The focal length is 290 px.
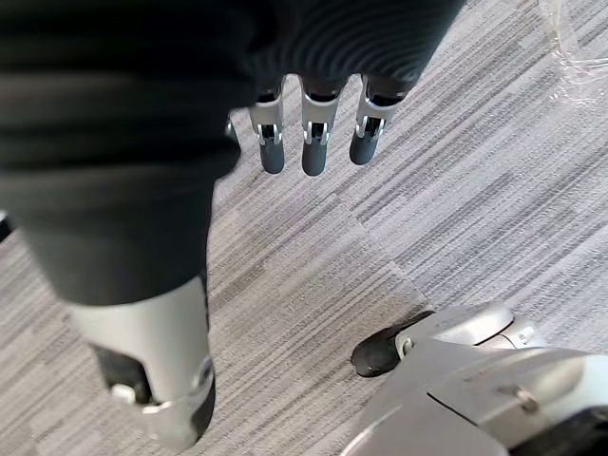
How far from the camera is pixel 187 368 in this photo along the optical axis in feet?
0.275

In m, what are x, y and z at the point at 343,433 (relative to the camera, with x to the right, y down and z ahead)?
(0.087, 0.358, 0.527)

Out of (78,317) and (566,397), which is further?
(566,397)

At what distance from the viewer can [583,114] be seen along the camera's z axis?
1.664 feet

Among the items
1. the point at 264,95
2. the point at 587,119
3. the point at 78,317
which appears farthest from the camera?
the point at 587,119

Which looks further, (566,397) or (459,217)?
(459,217)

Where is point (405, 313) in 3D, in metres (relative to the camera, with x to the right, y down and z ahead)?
(0.207, 0.142, 0.545)

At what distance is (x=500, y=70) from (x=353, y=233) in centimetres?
41.7

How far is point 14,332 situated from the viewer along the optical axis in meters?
0.708

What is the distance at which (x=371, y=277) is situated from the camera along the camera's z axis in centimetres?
56.7

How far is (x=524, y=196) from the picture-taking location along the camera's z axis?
521 mm

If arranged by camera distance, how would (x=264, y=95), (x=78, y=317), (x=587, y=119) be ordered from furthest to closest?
(x=587, y=119), (x=264, y=95), (x=78, y=317)

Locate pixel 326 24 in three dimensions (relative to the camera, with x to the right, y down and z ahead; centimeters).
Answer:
(0.6, -4.6, 6.1)

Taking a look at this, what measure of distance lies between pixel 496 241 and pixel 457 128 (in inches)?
9.01

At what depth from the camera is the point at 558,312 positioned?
0.499 metres

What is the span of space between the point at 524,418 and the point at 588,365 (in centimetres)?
5.0

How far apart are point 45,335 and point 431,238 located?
0.902 metres

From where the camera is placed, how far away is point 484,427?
0.500 feet

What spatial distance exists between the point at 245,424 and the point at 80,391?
1.303 ft

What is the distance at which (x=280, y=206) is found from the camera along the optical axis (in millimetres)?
626

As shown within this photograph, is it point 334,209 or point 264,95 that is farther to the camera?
point 334,209

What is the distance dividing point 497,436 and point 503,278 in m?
0.464

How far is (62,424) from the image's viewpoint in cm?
64.6
